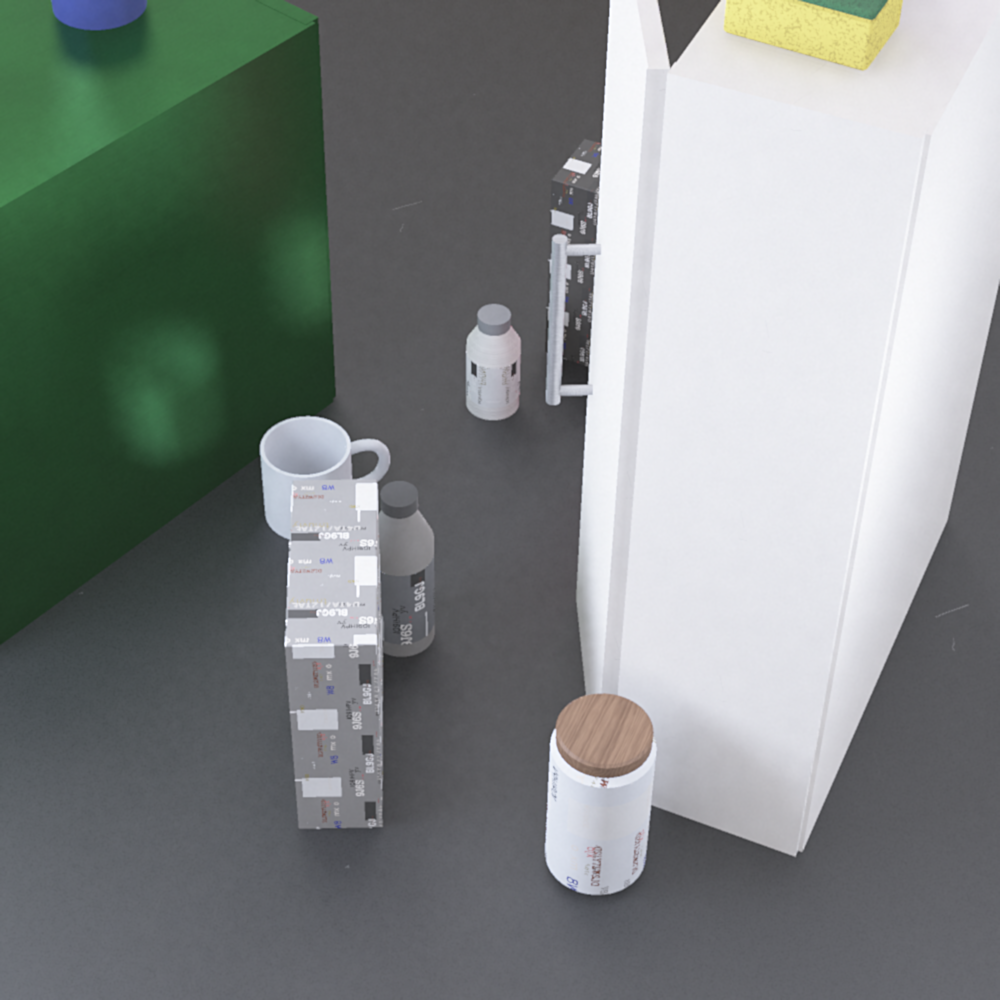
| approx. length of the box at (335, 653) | 1ft |
